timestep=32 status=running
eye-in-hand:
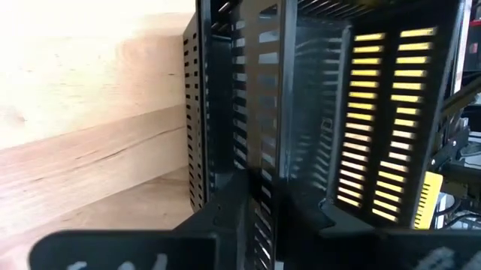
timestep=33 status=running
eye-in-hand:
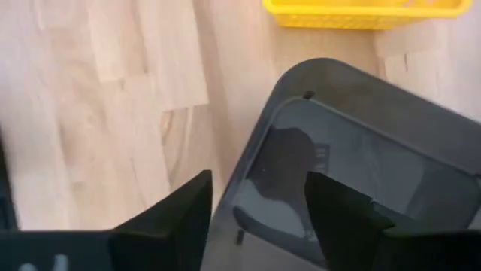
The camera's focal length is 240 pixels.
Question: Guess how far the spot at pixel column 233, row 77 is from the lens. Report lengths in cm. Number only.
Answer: 20

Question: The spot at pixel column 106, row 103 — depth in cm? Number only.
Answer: 21

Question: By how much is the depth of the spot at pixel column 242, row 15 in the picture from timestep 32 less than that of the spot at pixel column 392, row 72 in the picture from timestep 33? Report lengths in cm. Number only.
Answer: 9

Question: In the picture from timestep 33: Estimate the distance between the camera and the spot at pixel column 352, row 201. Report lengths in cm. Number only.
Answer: 7

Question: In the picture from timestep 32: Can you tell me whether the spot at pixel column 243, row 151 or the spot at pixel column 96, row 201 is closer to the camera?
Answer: spot at pixel column 243, row 151

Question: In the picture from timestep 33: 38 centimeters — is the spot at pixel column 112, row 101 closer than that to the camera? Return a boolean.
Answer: true

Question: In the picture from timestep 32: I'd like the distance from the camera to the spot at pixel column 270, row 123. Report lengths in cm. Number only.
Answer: 9

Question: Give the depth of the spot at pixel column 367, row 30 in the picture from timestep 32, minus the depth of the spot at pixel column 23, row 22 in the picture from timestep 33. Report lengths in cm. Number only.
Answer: -5

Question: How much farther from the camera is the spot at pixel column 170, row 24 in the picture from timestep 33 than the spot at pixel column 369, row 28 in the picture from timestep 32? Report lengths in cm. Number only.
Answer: 4

